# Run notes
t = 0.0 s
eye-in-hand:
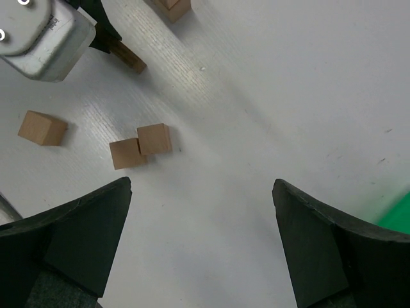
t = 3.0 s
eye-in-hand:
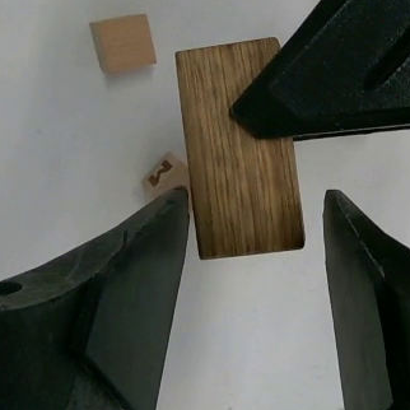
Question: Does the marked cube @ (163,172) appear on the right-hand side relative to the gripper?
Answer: No.

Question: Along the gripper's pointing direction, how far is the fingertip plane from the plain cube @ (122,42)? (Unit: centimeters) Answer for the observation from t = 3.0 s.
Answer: 14.7 cm.

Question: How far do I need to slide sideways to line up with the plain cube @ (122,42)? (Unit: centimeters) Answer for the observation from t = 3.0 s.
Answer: 8.3 cm left.

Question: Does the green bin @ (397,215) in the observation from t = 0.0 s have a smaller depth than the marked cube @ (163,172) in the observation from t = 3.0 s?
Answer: Yes.

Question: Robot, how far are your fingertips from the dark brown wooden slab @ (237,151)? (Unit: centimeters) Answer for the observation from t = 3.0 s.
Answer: 1.8 cm.

